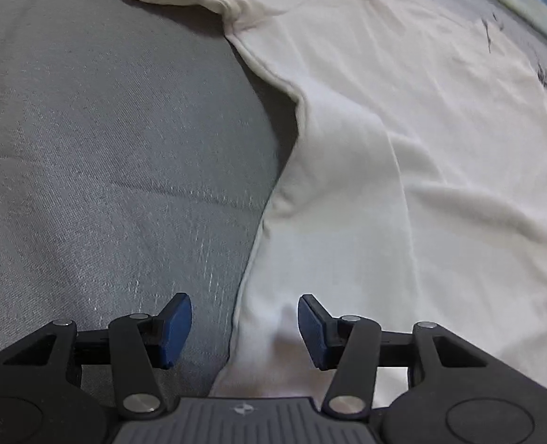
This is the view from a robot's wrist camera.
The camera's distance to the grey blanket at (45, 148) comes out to 7.3 in.
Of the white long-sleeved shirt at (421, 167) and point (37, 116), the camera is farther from the white long-sleeved shirt at (421, 167).
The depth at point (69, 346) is 3.0 in.
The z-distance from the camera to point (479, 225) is 10.3 in.
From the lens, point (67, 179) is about 7.3 in away.
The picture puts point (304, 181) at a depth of 8.7 in.
